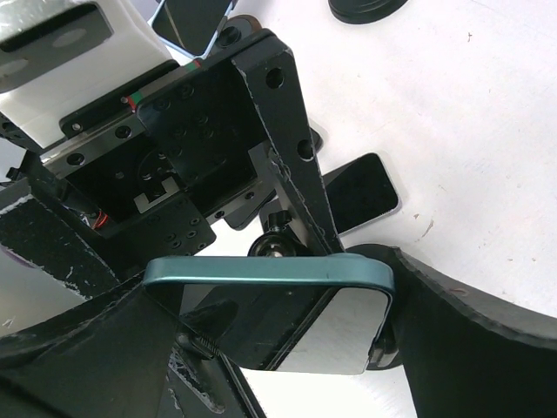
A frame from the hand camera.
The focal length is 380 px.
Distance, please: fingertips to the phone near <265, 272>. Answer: 3.8 centimetres
